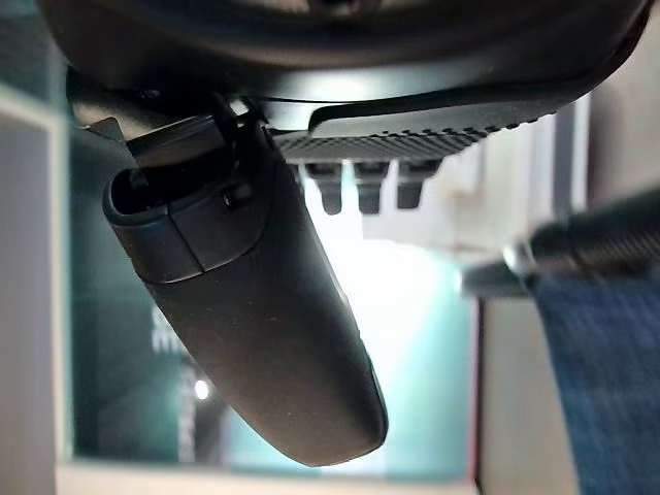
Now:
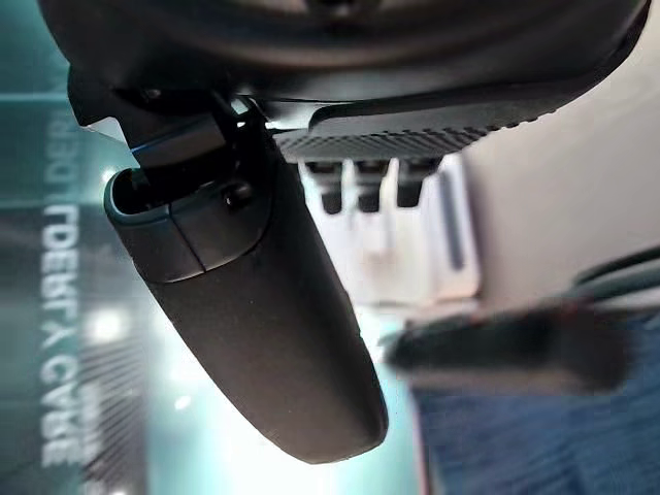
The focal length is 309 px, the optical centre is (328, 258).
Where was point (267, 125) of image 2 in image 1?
on the gripper
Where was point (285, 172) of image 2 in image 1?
on the gripper
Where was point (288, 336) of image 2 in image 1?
on the gripper
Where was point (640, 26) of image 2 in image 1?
on the gripper
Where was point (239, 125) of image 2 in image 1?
on the gripper
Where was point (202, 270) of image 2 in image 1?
on the gripper
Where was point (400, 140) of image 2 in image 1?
on the gripper
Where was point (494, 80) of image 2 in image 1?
on the gripper
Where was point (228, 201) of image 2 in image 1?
on the gripper
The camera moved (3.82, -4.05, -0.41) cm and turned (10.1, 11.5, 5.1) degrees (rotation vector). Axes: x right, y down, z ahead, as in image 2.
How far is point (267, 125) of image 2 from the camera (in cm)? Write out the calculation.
Match in image 1: it moves with the camera, so can't triangulate
Estimated depth ~ 6.3 cm
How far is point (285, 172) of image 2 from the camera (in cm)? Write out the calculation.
Match in image 1: it moves with the camera, so can't triangulate
Estimated depth ~ 6.2 cm
